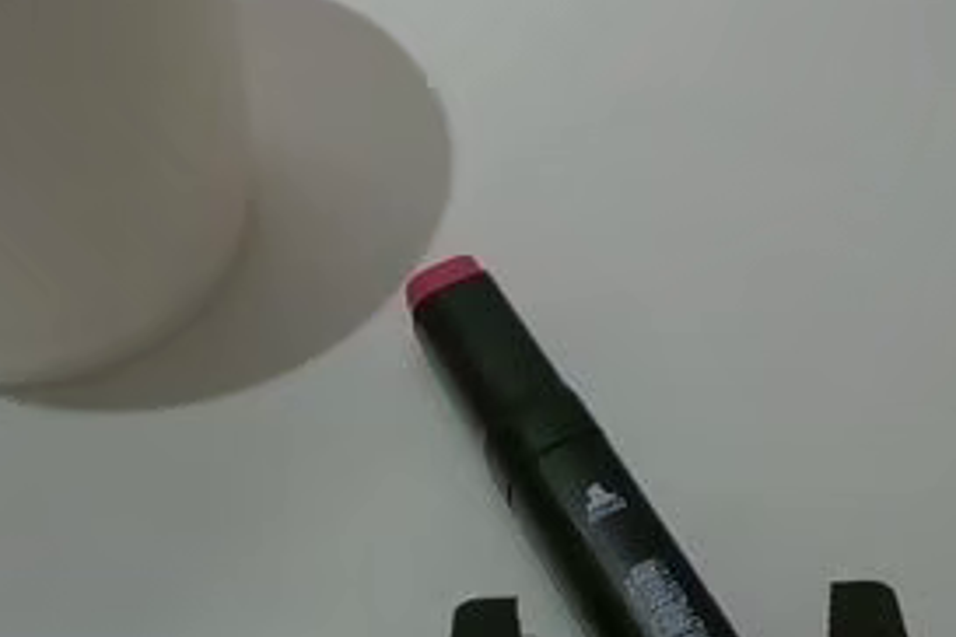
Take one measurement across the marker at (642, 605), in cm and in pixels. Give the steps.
True size: about 1.5 cm
Edge pixels: (598, 633), (696, 572)
Apparent size = sqrt((696 - 598)^2 + (633 - 572)^2) = 115 px
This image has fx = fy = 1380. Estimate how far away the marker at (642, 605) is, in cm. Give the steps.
Distance from the camera = focal length * true size / apparent size = 1380 * 1.5 / 115 = 18.0 cm
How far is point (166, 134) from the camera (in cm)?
17.8
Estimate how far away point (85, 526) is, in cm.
19.5
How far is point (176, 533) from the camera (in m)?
0.195
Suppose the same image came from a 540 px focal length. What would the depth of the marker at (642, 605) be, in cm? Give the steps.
Distance from the camera = focal length * true size / apparent size = 540 * 1.5 / 115 = 7.0 cm
